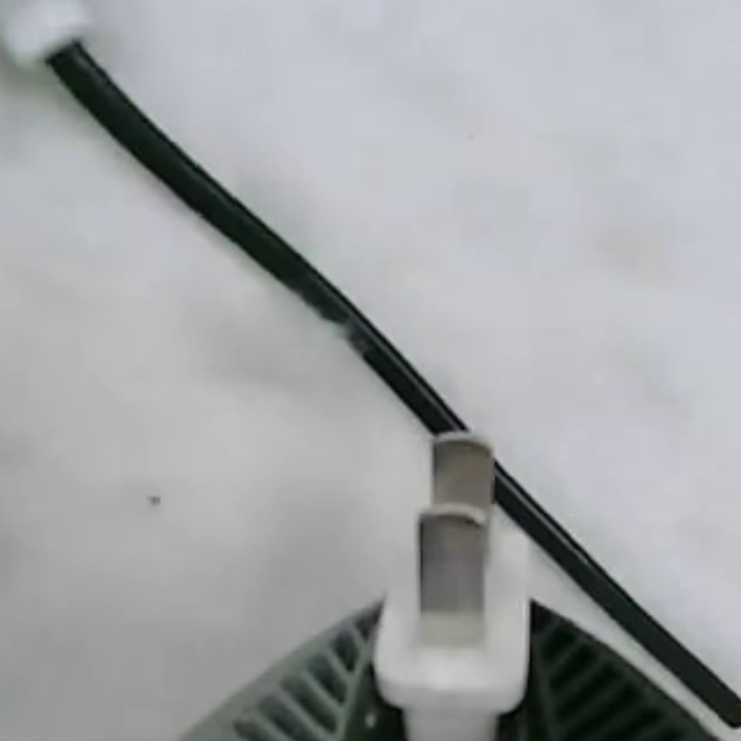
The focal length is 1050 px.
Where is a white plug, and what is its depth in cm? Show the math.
Location: (456, 614)
Edge pixels: (377, 650), (528, 650)
Apparent span = 528 − 377 = 151 px
Physical span ≈ 1.7 cm
Distance from the camera = focal length × physical span / apparent span = 1050 × 1.7 / 151 = 11.8 cm
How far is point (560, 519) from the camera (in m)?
0.145
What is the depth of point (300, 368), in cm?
14.0
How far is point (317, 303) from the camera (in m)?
0.137
